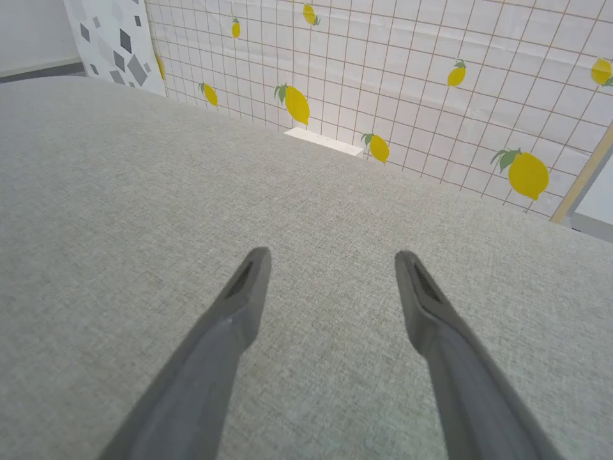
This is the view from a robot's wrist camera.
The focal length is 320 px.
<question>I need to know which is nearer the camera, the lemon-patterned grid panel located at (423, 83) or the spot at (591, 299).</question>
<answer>the spot at (591, 299)</answer>
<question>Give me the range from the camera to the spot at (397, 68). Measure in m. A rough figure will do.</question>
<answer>0.67 m</answer>
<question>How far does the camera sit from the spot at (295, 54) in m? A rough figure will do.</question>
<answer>0.78 m</answer>
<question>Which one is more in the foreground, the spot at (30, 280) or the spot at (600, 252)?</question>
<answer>the spot at (30, 280)</answer>
